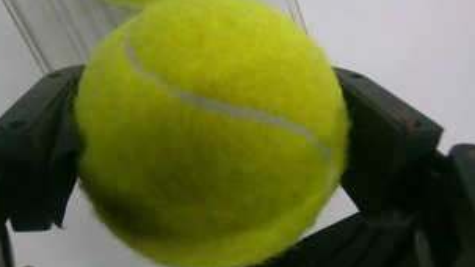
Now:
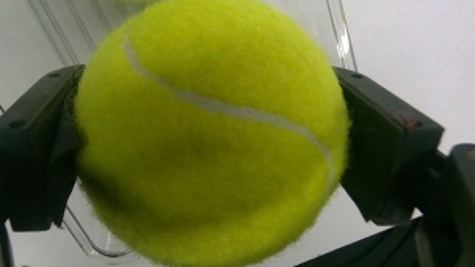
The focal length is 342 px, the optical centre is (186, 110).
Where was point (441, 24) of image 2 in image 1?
[382, 30]
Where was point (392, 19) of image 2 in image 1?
[344, 27]
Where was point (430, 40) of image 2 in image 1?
[375, 43]
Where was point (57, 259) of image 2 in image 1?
[71, 244]
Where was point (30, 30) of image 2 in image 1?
[56, 38]
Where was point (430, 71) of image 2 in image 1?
[378, 68]
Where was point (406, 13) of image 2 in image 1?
[354, 22]
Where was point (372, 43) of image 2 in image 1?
[329, 46]
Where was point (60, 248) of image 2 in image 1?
[74, 233]
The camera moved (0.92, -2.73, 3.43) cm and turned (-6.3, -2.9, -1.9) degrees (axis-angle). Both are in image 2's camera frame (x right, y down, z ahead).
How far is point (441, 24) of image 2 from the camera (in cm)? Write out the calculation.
In image 1: (382, 30)
Lens distortion: small
With the camera's turn undone = (382, 30) rotated by (6.3, 2.9, 1.9) degrees = (416, -7)
Parallax in y = -7 - 24 = -31 px
Pixels from centre = -7 - 110 = -117 px
Depth = (focal length * move down - pixels from centre * move ahead) / parallax = (342 * (-2.73) - (-117) * 3.43) / (-31) = (-933.66 - (-401.31)) / (-31) = -532.35 / (-31) = 17.2 cm
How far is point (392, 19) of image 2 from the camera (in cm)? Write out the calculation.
In image 1: (344, 27)
Lens distortion: small
With the camera's turn undone = (344, 27) rotated by (6.3, 2.9, 1.9) degrees = (375, -11)
Parallax in y = -11 - 19 = -30 px
Pixels from centre = -11 - 110 = -121 px
Depth = (focal length * move down - pixels from centre * move ahead) / parallax = (342 * (-2.73) - (-121) * 3.43) / (-30) = (-933.66 - (-415.03)) / (-30) = -518.63 / (-30) = 17.3 cm
